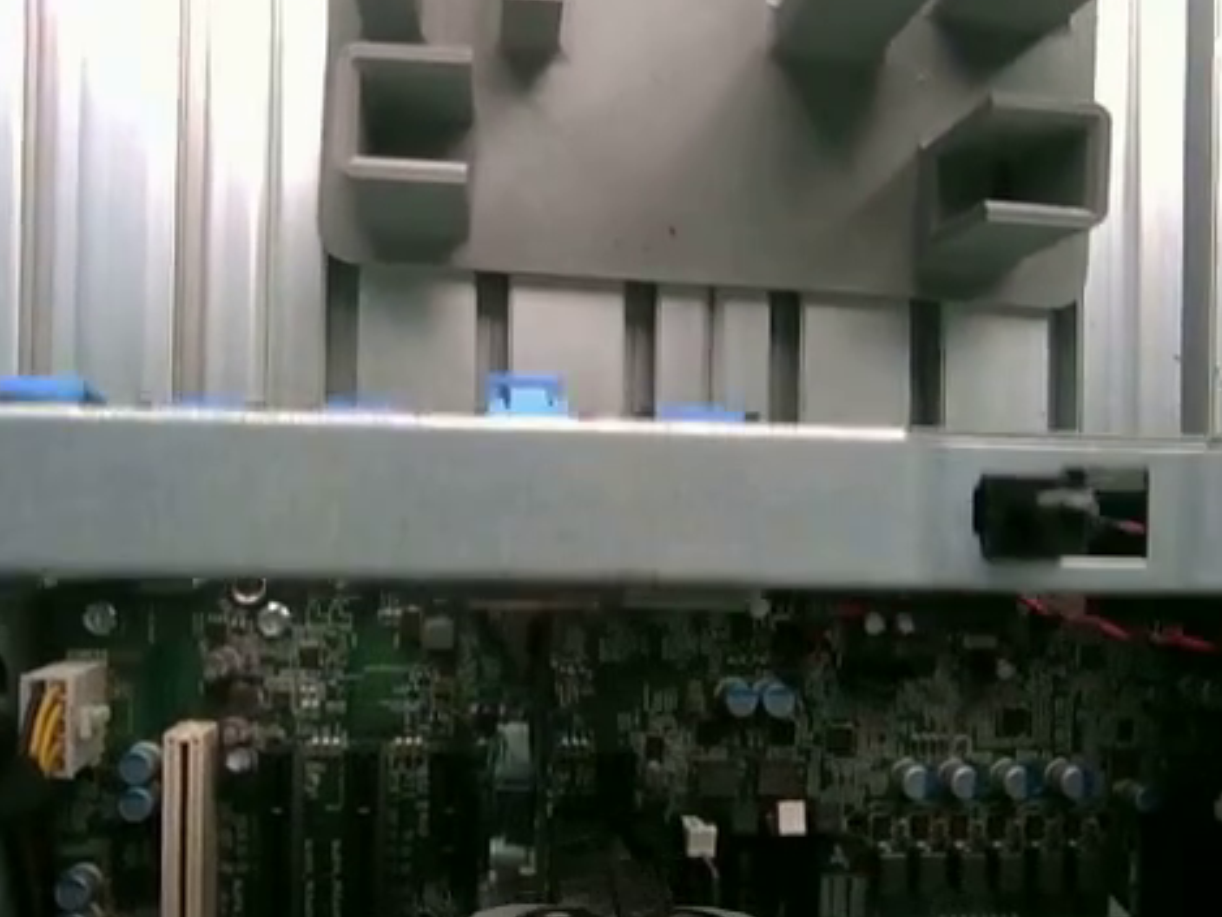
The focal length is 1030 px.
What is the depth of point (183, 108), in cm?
26.9
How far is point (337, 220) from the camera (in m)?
0.269
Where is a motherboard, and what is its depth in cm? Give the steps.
Location: (324, 761)
Opposite edges: (55, 813), (1162, 782)
Size in pixels = √((1162 - 55)² + (813 - 782)²) = 1107 px
Actual size ≈ 27.9 cm
Depth = focal length · actual size / size in pixels = 1030 · 27.9 / 1107 = 26.0 cm
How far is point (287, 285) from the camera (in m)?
0.271
